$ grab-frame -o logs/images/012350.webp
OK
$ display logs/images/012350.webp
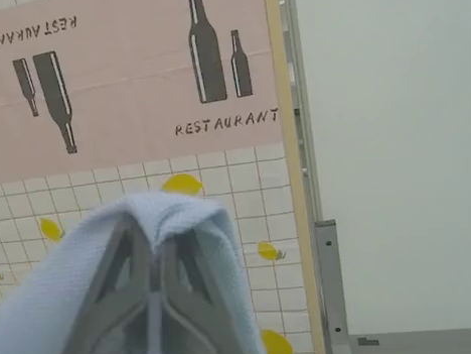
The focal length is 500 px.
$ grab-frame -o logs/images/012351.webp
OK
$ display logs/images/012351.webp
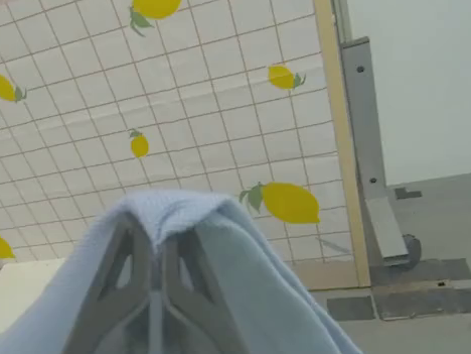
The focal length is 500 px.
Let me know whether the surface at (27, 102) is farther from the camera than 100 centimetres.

No.

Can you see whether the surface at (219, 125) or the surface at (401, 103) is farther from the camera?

The surface at (401, 103).

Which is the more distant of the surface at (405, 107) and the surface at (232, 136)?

The surface at (405, 107).

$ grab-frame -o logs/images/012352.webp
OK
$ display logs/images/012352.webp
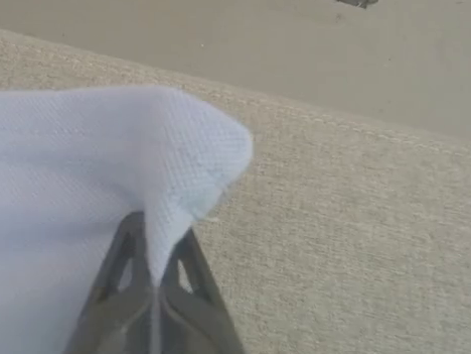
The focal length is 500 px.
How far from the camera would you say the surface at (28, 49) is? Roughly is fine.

21 centimetres.

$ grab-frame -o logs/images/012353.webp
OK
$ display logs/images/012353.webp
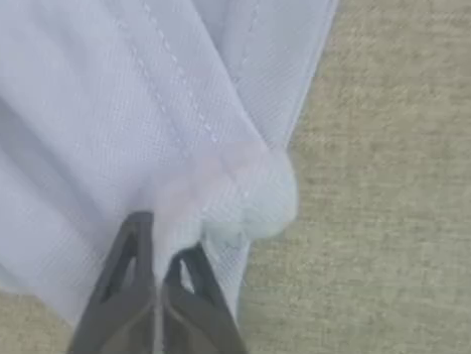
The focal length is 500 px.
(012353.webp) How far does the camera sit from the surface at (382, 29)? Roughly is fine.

11 centimetres.

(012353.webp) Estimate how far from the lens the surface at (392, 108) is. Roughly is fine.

11 centimetres.

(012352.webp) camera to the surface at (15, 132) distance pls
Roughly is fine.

16 centimetres.

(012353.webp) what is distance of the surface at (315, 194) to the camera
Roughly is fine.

11 centimetres.

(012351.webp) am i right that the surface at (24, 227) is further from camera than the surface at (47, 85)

Yes.

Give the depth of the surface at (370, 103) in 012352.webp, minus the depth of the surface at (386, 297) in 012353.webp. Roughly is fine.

55 centimetres.

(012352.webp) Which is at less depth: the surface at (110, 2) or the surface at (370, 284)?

The surface at (370, 284).

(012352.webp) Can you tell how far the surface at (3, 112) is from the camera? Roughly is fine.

16 centimetres.

